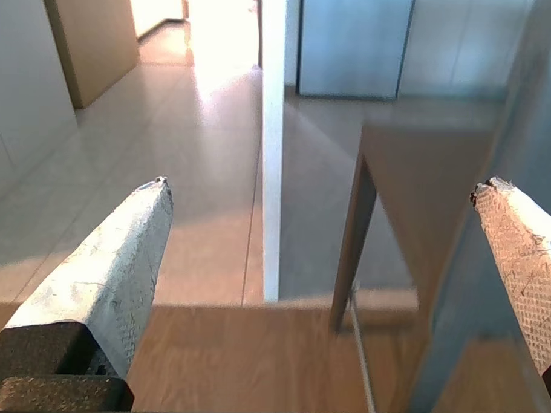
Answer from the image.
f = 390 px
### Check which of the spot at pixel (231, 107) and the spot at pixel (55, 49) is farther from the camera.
spot at pixel (231, 107)

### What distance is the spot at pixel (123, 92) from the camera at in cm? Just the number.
240

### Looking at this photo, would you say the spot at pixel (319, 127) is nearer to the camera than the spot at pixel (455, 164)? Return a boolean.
false

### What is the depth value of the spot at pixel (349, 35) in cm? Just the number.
224

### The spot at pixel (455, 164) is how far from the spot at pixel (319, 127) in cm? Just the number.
154

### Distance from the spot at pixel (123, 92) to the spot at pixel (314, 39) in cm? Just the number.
118

